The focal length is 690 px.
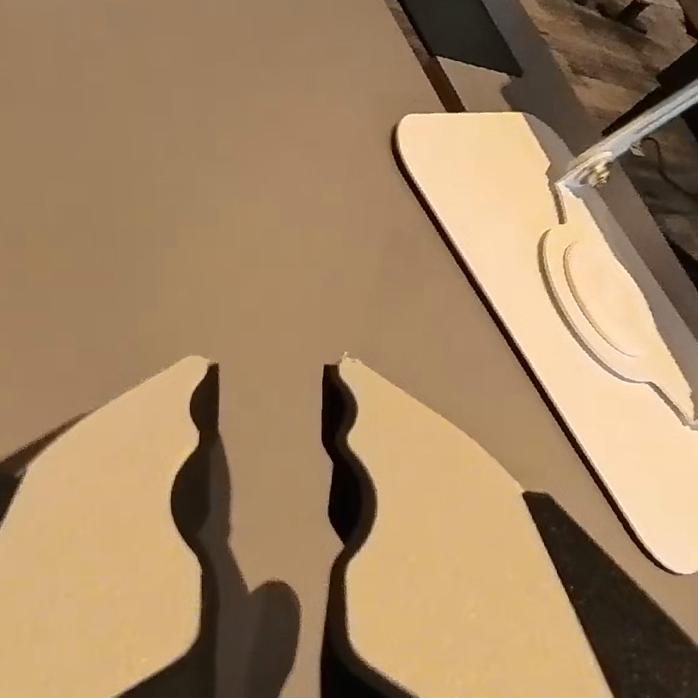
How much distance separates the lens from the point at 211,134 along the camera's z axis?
0.23 metres

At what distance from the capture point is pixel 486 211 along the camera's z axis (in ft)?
1.07

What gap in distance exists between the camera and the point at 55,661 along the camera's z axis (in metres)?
0.06

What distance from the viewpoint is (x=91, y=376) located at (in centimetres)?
16.2

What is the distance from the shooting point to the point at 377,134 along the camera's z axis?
0.30 meters

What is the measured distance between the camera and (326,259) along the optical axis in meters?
0.24

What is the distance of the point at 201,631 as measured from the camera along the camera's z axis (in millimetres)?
70

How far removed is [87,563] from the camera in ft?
0.25

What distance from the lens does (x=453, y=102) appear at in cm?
37.7
